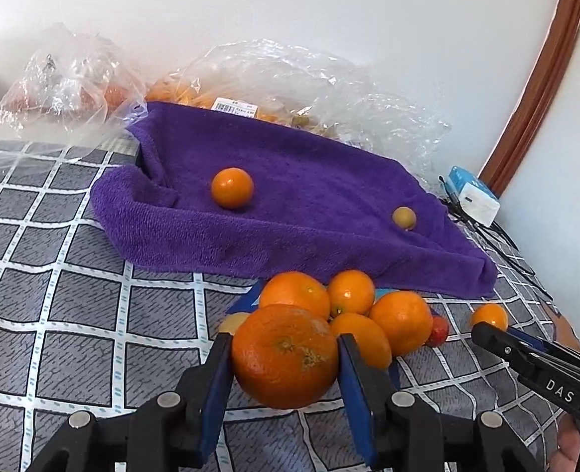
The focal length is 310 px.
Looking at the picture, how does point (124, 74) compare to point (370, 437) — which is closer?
point (370, 437)

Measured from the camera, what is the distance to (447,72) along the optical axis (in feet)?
1.621

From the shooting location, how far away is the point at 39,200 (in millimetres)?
166

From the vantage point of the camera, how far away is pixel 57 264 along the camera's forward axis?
135 millimetres

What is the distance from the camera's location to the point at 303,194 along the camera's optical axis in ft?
0.961

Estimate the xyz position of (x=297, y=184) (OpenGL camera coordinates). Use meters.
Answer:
(0.008, 0.051, -0.305)

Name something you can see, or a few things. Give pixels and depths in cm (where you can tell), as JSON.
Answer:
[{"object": "checked cloth", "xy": [16, 317]}, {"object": "big mandarin", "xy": [285, 356], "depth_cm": 9.6}, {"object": "purple towel", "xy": [300, 212], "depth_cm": 26.4}, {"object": "brownish fruit", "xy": [403, 218], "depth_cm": 30.6}]

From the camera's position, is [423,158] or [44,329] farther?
[423,158]

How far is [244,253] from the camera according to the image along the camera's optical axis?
175mm

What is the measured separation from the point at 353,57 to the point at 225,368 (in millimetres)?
520

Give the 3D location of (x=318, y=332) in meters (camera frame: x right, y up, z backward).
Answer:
(0.010, -0.034, -0.105)

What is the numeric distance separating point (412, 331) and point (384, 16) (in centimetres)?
51.4

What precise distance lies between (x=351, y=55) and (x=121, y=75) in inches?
14.19

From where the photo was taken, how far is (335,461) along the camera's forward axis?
109 mm

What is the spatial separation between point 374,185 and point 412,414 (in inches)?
13.98

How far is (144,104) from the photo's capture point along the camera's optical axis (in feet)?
0.756

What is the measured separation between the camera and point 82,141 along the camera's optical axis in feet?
0.736

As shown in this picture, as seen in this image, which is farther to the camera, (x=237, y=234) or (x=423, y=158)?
(x=423, y=158)
